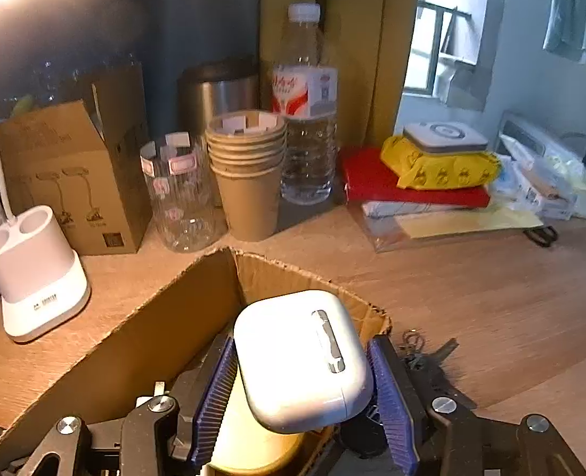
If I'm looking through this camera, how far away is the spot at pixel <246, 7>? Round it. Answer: About 0.28m from the camera.
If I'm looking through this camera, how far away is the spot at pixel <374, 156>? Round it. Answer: About 0.40m from the camera.
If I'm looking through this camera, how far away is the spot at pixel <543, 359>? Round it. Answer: About 0.21m from the camera.
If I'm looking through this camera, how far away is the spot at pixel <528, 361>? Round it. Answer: About 0.21m from the camera.
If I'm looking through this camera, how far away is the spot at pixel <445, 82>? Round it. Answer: About 1.80m from the camera.
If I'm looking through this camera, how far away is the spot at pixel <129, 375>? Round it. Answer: About 0.17m from the camera.
